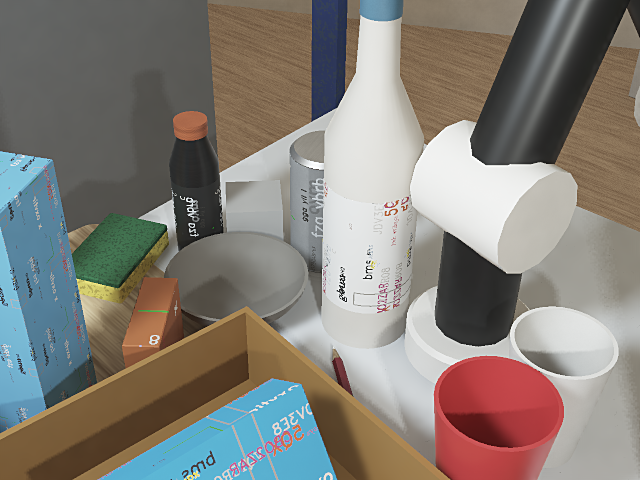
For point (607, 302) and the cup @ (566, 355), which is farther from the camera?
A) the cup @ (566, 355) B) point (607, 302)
B
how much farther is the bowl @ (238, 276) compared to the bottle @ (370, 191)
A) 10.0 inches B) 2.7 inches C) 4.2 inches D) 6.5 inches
D
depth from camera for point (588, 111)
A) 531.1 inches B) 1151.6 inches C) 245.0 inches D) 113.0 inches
D
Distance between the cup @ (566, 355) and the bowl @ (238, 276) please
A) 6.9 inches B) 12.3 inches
B
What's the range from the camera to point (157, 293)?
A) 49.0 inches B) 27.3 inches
B
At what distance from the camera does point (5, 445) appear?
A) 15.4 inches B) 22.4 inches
B
